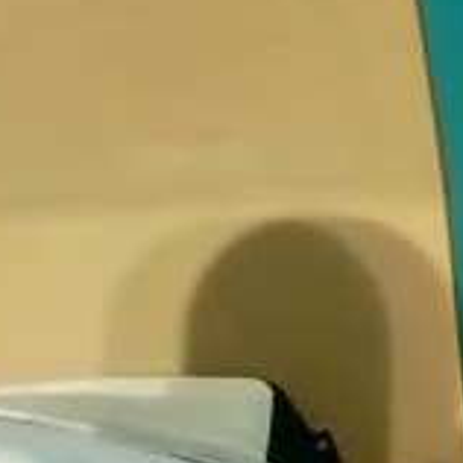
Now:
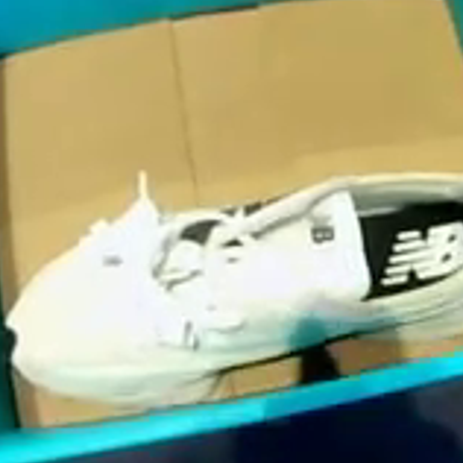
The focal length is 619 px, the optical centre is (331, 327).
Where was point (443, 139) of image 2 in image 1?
[332, 198]
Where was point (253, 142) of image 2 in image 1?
out of view
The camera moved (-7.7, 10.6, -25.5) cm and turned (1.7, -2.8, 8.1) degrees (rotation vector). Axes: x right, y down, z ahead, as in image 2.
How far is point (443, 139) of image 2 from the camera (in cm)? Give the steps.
Match in image 1: (332, 198)
Lens distortion: too large to triangulate
Depth by eye ~ 41.6 cm
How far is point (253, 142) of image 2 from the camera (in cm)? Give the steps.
Match in image 1: out of view, so can't triangulate
Depth by eye ~ 40.0 cm
